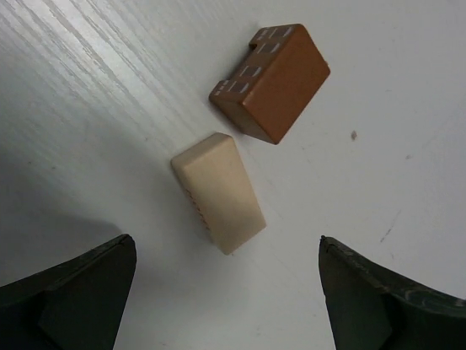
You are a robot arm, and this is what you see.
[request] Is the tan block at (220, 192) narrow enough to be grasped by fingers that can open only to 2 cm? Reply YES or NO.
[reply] NO
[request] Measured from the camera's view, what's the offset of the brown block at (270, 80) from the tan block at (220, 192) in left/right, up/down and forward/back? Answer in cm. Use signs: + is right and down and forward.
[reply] [+2.3, -4.7, -2.4]
